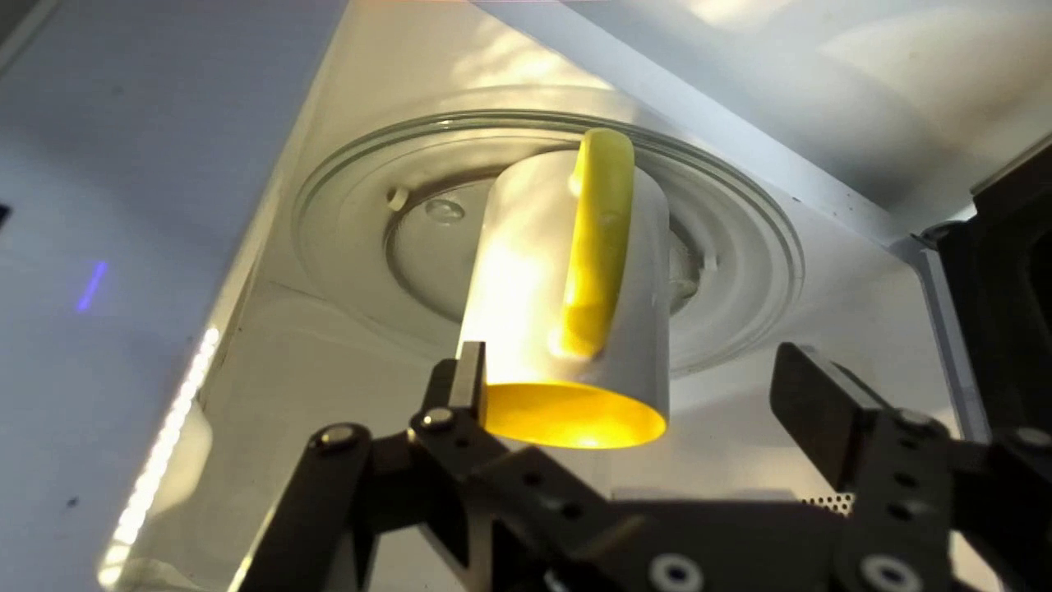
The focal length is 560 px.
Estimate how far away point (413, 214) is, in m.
0.281
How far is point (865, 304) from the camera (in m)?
0.288
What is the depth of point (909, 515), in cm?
8.2
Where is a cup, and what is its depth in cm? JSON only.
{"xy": [535, 246], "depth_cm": 20.1}
